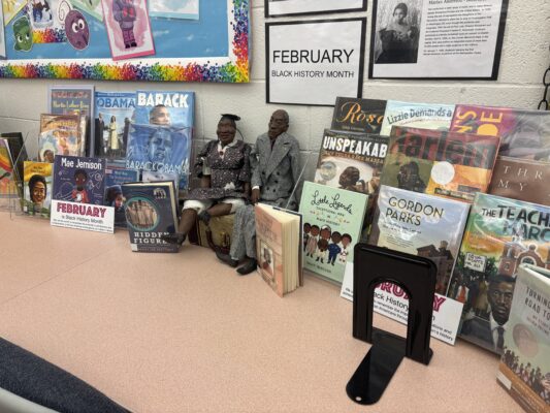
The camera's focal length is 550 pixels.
[INFO] lens-to-black bookend near (385, 341) distance: 1.06 m.
[INFO] lens-to-book cover near (440, 162) distance: 1.15 m.
[INFO] lens-to-seated figurine near (217, 180) distance: 1.49 m.
